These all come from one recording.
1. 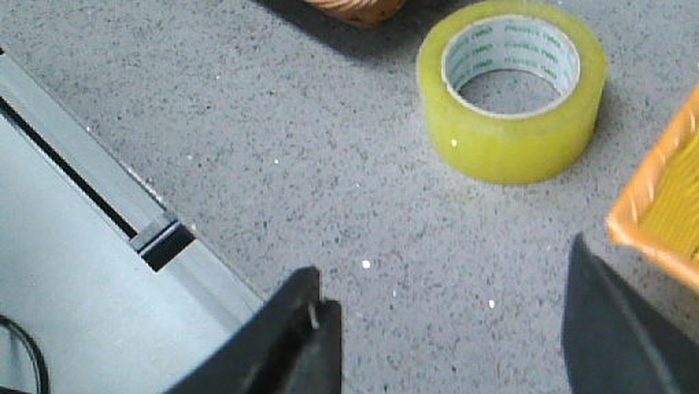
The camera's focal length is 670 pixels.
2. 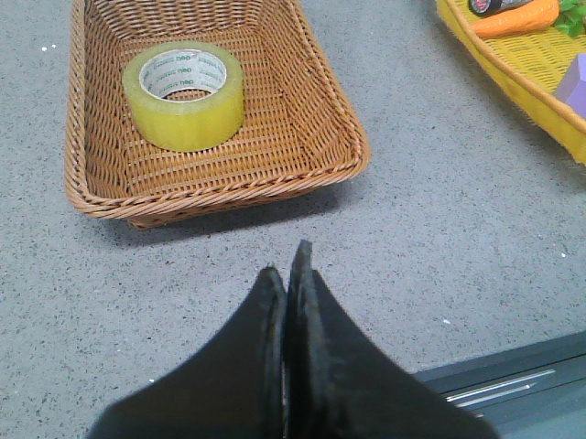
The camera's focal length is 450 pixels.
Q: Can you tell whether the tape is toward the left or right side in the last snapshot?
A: left
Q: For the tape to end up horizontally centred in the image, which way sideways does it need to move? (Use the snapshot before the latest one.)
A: left
